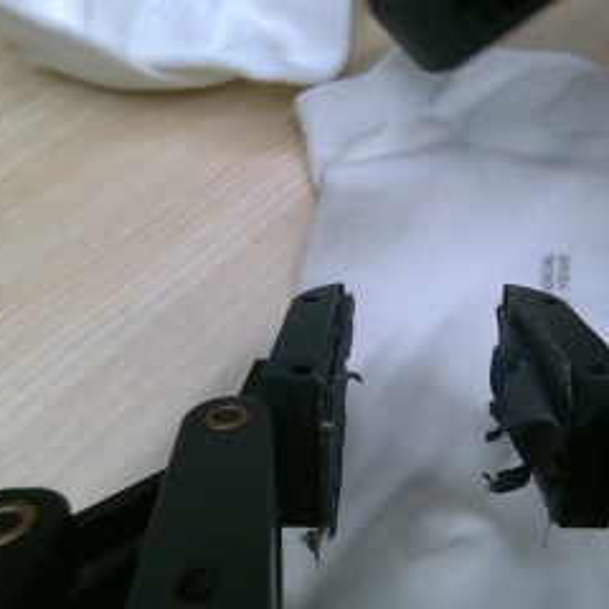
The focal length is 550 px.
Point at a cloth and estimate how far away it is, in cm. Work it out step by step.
Location: (133, 44)
Edge pixels: (21, 45), (346, 45)
Span in the image = 346 - 21 = 325 px
Actual span ≈ 8.7 cm
Distance from the camera = focal length * actual span / span in the image = 550 * 8.7 / 325 = 14.7 cm
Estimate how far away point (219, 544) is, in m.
0.051
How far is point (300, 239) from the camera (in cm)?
13.7
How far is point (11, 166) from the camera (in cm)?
13.6
